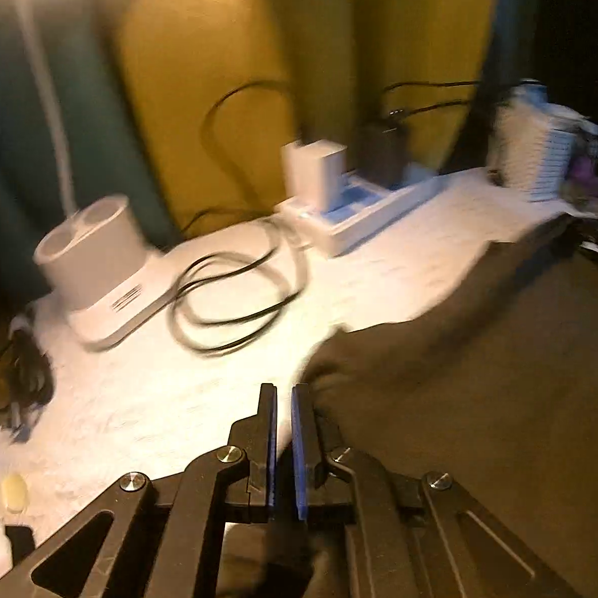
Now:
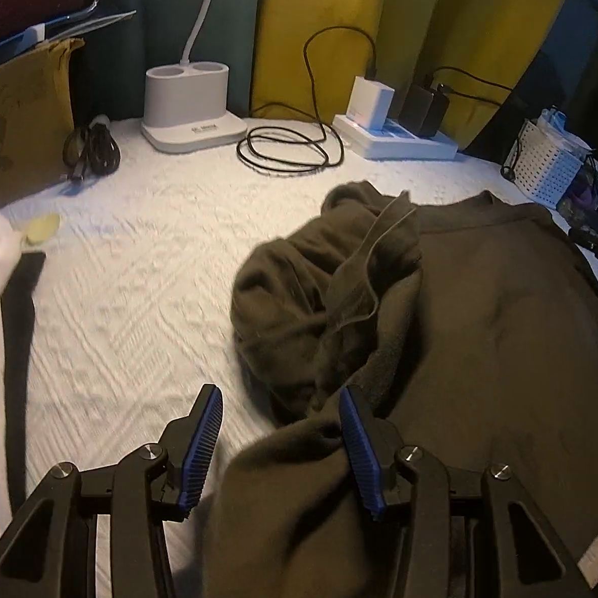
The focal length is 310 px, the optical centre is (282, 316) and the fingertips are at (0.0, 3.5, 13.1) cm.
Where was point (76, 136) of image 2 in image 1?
out of view
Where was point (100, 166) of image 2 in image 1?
[36, 393]
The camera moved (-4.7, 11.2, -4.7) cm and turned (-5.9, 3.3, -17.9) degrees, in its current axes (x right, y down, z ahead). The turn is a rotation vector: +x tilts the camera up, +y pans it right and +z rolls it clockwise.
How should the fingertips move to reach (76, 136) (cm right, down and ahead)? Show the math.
In image 1: out of view, so can't triangulate
Estimated depth ≈ 18.5 cm
Right of the camera ≈ -17.4 cm
Down from the camera ≈ -15.1 cm
From the fingertips = (right, down, depth) - fingertips = (-17.4, -15.1, 18.5) - (0.0, 3.5, 13.1) = (-17.4, -18.6, 5.4) cm
Between the fingers? no
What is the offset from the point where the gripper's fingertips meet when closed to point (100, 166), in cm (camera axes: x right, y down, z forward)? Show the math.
In image 1: (36, 393)
Lens distortion: too large to triangulate
Estimated depth ≈ 21.4 cm
Right of the camera ≈ -15.9 cm
Down from the camera ≈ -13.1 cm
From the fingertips = (right, down, depth) - fingertips = (-15.9, -13.1, 21.4) - (0.0, 3.5, 13.1) = (-15.9, -16.6, 8.3) cm
Between the fingers? no
